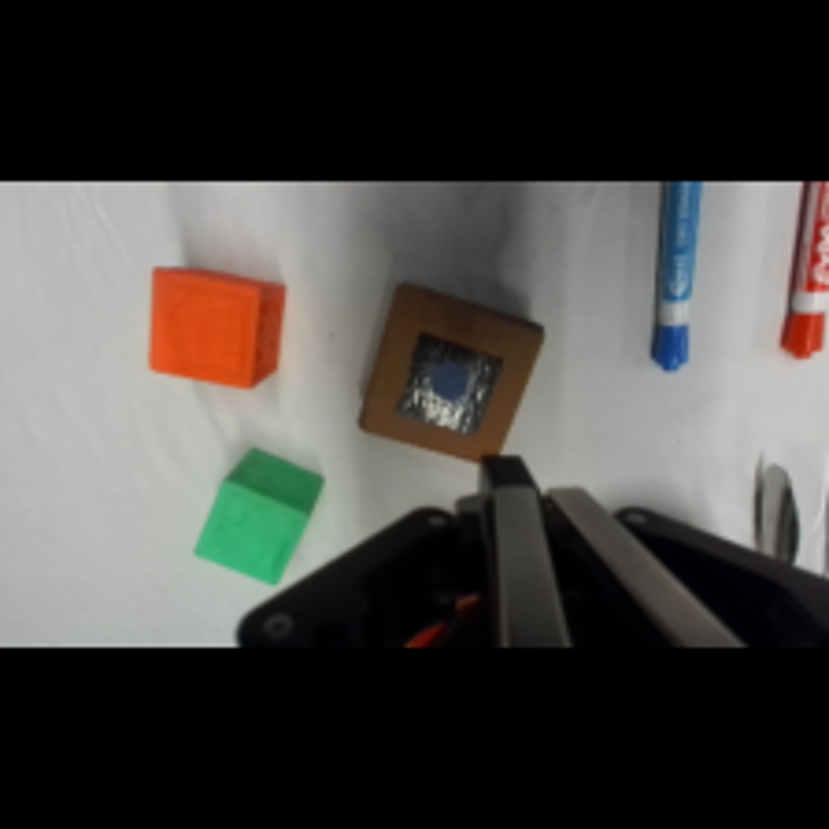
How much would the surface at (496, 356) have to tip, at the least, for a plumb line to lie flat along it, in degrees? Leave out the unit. 89
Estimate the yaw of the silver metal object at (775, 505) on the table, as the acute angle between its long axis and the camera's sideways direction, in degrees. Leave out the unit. 82
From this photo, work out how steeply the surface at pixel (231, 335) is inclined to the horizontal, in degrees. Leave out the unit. 2
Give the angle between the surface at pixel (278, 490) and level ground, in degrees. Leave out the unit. 87
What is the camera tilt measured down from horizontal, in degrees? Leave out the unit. 74
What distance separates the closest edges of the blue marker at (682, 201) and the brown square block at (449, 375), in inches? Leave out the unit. 3
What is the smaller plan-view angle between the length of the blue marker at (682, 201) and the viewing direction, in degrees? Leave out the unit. 4
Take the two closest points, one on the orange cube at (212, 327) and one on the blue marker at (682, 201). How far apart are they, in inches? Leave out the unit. 9
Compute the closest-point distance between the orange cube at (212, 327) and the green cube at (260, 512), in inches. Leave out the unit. 2
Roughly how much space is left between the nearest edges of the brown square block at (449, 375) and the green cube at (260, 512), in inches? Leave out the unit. 2
